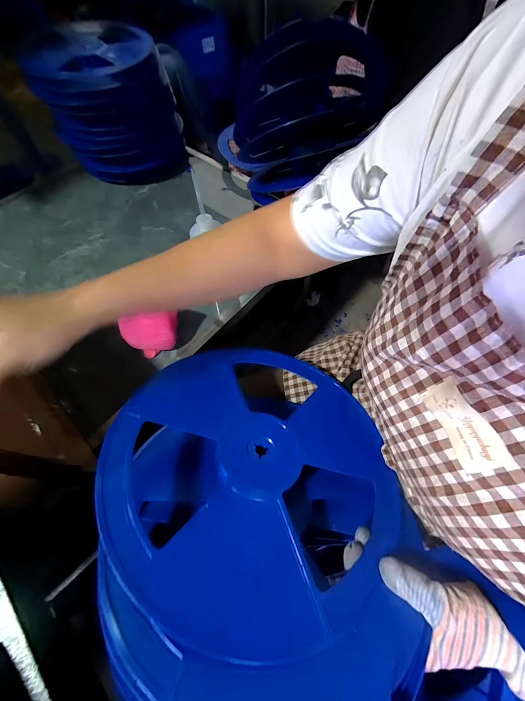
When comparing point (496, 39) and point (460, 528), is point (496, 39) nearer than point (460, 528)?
Yes

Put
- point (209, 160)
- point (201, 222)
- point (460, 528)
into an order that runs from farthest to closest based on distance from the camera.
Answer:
point (209, 160) > point (201, 222) > point (460, 528)

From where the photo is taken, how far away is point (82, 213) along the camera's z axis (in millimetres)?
798

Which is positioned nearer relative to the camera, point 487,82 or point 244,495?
point 487,82

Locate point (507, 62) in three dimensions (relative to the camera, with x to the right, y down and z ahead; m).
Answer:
(0.125, -0.147, 0.146)

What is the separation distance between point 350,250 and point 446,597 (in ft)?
0.992

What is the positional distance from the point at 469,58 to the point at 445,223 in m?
0.084

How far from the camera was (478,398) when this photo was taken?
19.3 cm

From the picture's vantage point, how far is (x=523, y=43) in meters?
0.141

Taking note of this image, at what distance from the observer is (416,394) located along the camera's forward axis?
23.0cm

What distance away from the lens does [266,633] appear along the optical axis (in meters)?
0.217

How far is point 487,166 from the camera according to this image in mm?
159

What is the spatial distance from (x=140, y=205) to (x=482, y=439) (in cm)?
94.2

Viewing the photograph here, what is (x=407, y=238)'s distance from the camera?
8.68 inches

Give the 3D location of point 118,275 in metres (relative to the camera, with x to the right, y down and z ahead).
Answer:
(-0.133, -0.069, 0.263)

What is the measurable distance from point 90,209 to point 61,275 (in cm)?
22.8

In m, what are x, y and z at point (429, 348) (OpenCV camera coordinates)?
(0.114, -0.001, 0.194)

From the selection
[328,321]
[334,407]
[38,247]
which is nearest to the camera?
[334,407]

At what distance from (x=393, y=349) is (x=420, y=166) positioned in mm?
127

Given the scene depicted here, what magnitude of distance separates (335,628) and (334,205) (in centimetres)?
34.2

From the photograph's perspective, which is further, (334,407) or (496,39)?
(334,407)

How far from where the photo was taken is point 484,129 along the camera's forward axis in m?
0.155

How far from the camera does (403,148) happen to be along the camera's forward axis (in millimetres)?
191
